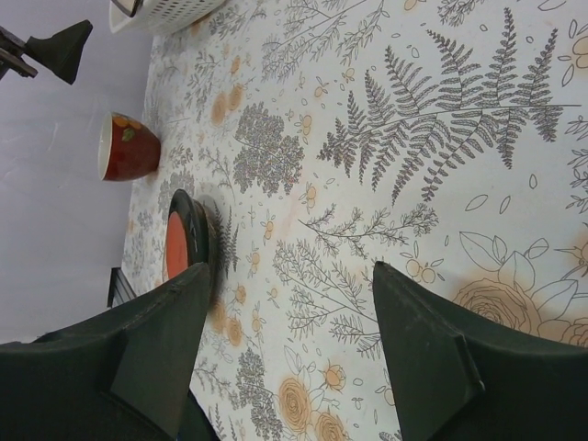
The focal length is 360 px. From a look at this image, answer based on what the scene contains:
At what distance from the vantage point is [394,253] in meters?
0.215

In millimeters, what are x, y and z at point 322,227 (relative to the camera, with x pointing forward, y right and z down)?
(267, 20, 2)

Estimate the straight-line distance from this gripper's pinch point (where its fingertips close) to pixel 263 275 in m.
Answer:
0.181

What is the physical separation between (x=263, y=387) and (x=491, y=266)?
0.224m

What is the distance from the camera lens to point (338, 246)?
252 millimetres

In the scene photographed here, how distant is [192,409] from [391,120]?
15.71 inches

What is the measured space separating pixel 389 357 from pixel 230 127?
333 millimetres

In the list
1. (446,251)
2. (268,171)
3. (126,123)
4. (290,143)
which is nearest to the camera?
(446,251)

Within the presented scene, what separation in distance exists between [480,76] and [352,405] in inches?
8.11

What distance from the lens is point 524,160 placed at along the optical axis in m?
0.162

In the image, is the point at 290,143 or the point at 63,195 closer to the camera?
the point at 290,143

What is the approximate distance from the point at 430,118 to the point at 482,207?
60mm

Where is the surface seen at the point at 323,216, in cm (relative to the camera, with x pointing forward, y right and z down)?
(26.7, 2.2, -0.6)

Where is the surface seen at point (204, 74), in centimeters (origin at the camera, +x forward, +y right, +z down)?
(47.5, -11.9, -19.8)

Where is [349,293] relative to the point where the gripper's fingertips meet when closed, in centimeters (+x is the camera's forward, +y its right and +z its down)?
(9.1, 3.8, 2.7)

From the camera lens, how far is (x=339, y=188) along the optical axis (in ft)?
0.839

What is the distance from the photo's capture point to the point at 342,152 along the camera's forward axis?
256mm

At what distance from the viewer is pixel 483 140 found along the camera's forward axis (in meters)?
0.177

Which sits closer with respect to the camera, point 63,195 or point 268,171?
point 268,171

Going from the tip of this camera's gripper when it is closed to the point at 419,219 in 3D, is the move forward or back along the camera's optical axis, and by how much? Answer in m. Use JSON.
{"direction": "forward", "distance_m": 0.054}

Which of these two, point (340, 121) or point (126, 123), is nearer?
point (340, 121)

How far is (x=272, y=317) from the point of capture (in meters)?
0.310

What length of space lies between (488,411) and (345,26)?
0.879ft

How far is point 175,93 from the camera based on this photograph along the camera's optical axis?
561mm

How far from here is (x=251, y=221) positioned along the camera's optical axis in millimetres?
350

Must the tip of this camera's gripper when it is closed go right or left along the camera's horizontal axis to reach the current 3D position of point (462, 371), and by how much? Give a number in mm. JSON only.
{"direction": "right", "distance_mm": 34}

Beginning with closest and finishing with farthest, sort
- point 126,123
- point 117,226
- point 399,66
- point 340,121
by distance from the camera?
point 399,66, point 340,121, point 126,123, point 117,226
